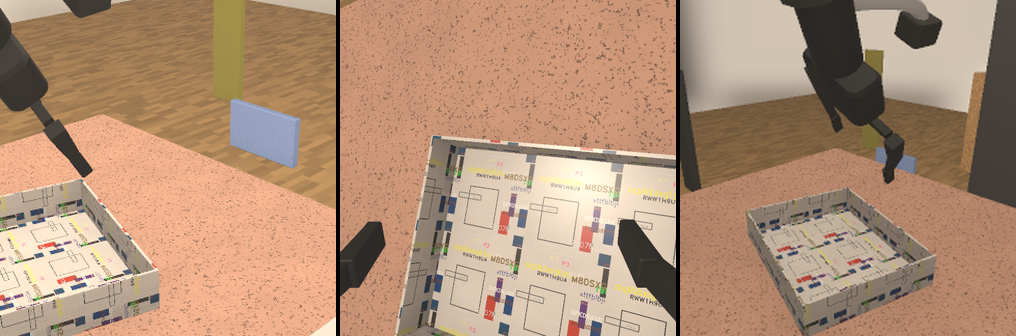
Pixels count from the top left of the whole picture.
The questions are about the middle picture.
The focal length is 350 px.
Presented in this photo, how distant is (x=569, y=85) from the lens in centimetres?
31.9

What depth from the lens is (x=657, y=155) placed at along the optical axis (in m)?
0.236

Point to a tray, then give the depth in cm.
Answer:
(550, 239), 30.2 cm

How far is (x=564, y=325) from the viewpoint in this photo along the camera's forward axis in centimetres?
28.6

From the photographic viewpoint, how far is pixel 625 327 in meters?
0.267

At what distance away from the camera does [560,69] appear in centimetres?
32.5

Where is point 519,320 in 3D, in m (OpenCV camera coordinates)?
(0.010, 0.131, 0.303)

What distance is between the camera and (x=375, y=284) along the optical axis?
0.380 metres

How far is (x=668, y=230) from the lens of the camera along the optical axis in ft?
0.867

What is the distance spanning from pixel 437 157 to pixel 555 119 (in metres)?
0.113

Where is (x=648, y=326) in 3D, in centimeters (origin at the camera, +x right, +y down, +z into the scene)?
(10.4, 11.7, 26.0)

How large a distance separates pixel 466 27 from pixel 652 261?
1.091 feet

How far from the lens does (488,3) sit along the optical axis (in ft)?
1.221
